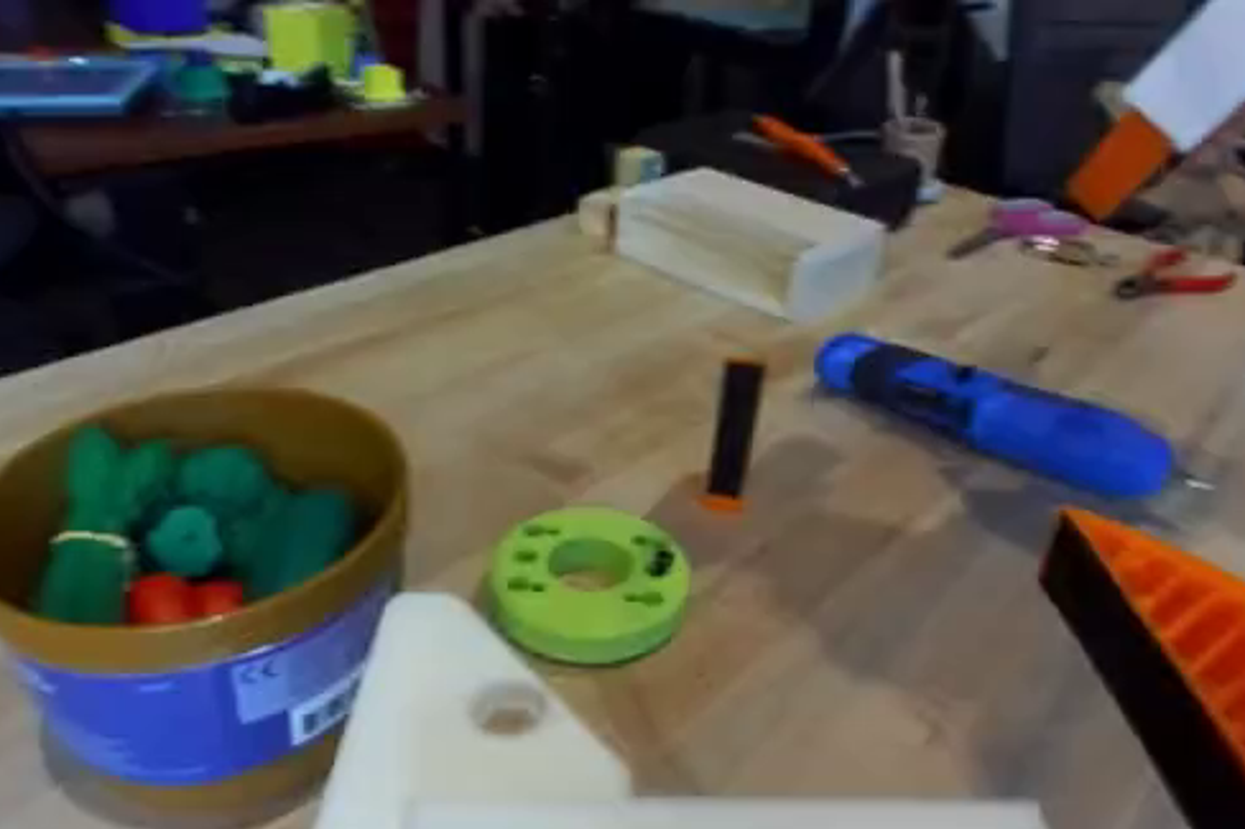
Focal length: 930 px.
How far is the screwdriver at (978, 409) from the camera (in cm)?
50.8
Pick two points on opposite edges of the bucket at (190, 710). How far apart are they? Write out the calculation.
Physical span ≈ 15.5 cm
Edges: (181, 394), (181, 812)
Apparent span = 812 − 394 = 418 px
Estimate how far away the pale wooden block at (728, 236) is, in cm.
75.1
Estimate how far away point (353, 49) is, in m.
1.567
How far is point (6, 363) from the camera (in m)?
2.164
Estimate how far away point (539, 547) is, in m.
0.417
